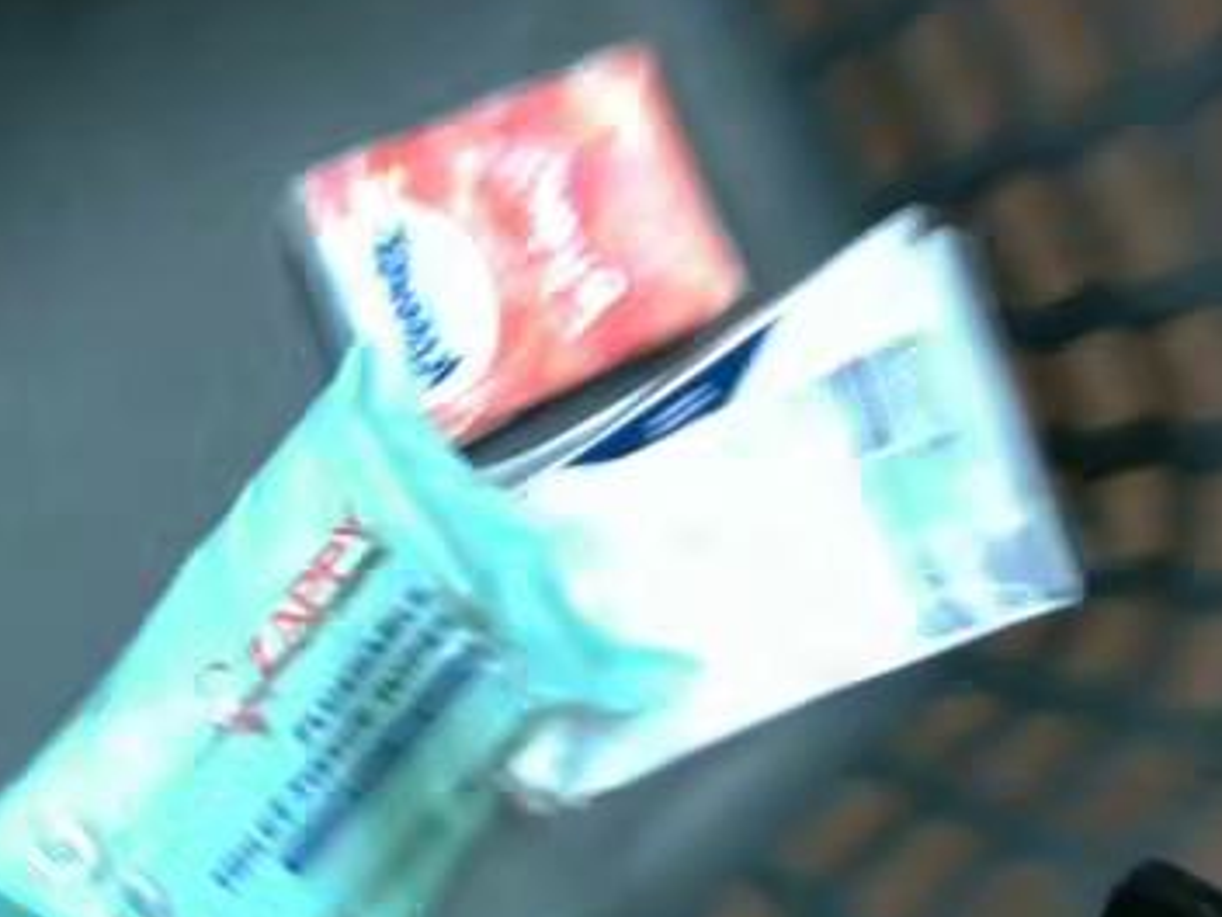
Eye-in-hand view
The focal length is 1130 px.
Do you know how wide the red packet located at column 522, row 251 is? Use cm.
7.2 cm.
